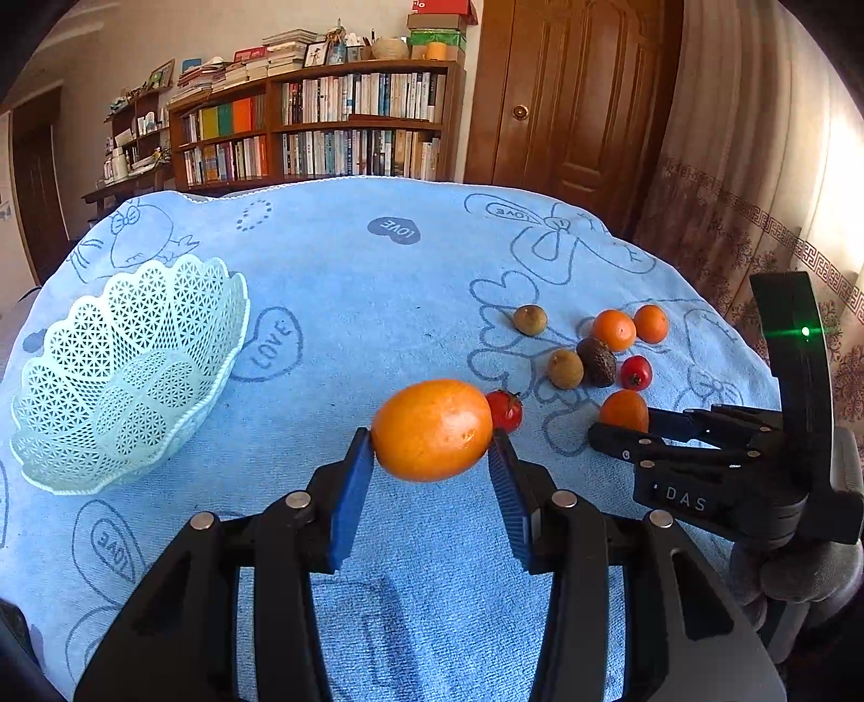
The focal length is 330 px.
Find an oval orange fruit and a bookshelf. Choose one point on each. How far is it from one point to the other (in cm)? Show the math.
Oval orange fruit: pixel (432, 427), depth ≈ 10.6 cm
Bookshelf: pixel (324, 130), depth ≈ 115.8 cm
Gap across the image ≈ 109.4 cm
Depth gap = 115.8 − 10.6 = 105.2 cm
Straight-line distance = √(gap across the image² + depth gap²) = √(109.4² + 105.2²) = 151.8 cm
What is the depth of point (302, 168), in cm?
129.5
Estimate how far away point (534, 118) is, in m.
1.088
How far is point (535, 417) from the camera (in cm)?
20.8
